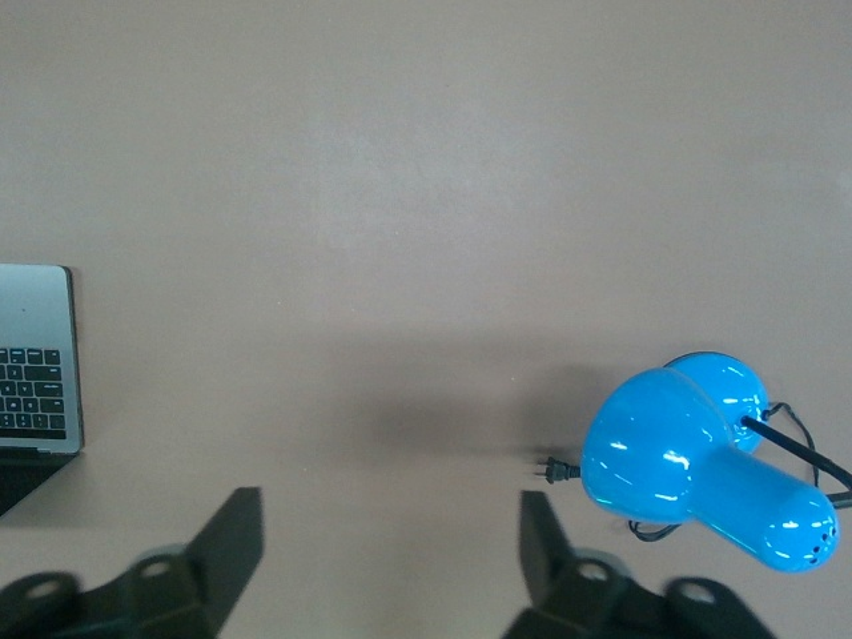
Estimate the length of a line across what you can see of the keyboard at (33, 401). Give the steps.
True span ≈ 10.3 cm
Opposite edges: (33, 348), (33, 437)
Span in pixels = 437 − 348 = 89 px
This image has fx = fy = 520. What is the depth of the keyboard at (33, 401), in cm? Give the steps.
Depth = focal length × true span ÷ span in pixels = 520 × 10.3 ÷ 89 = 60.2 cm
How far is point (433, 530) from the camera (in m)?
0.593
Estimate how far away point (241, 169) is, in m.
0.535
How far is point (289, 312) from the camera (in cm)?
55.7
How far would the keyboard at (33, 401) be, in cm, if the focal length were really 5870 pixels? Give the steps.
Depth = focal length × true span ÷ span in pixels = 5870 × 10.3 ÷ 89 = 679.3 cm
